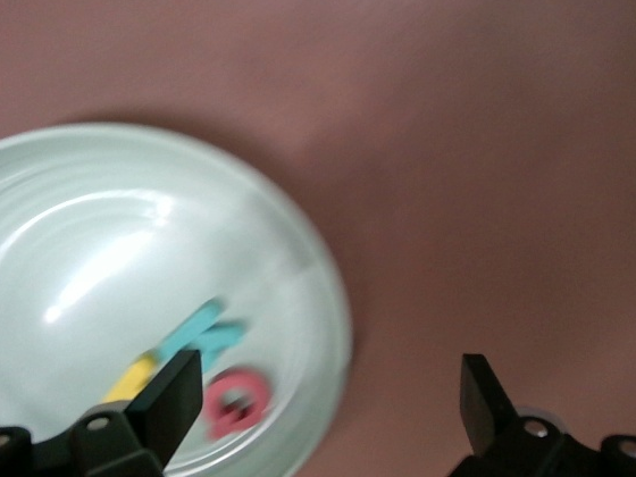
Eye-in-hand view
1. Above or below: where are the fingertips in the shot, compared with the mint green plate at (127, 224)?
The fingertips appear below the mint green plate at (127, 224) in the shot.
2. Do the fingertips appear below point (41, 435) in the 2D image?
No.
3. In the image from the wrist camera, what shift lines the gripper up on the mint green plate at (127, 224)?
Jog 9.6 centimeters left and 5.2 centimeters up.
